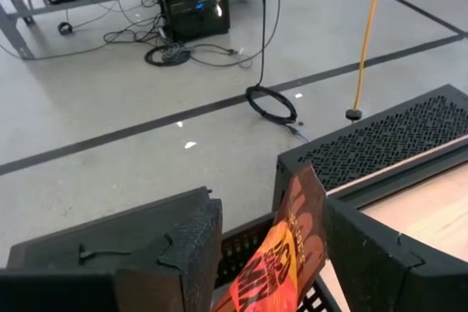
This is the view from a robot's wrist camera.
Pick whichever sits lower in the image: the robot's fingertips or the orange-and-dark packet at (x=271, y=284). the orange-and-dark packet at (x=271, y=284)
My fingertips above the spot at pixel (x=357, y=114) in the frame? no
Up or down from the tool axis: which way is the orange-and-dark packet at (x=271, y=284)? down
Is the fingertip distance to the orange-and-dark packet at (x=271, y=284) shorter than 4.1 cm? no
